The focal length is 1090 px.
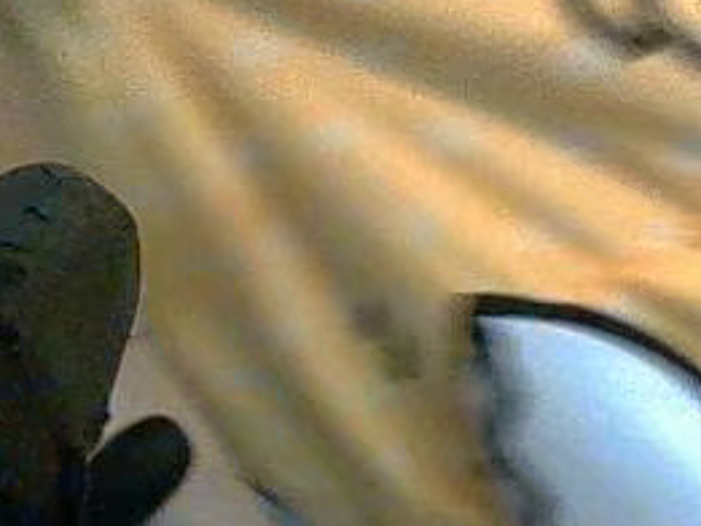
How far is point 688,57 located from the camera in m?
0.26

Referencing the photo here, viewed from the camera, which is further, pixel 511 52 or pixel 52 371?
pixel 511 52

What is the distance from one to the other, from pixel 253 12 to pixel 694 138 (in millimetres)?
125

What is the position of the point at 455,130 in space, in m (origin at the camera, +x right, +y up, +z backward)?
(0.027, 0.035, -0.278)

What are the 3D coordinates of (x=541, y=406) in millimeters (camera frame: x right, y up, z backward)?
(43, -32, -246)

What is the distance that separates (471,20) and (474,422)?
10.1 centimetres

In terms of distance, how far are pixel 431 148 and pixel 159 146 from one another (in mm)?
81

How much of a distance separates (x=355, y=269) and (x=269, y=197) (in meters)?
0.03

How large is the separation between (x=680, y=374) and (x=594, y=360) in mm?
19

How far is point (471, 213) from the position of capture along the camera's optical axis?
0.27m

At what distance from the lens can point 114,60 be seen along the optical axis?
31.3 cm

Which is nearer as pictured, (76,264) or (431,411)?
(76,264)

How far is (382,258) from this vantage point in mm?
276

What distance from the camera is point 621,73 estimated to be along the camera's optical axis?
10.34 inches

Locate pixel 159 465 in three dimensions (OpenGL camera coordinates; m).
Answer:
(-0.144, -0.151, -0.854)

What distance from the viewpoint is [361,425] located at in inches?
11.39

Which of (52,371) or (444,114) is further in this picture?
(444,114)

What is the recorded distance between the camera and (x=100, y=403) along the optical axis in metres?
0.09

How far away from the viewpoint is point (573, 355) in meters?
0.24

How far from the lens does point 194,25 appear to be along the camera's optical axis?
0.30 meters
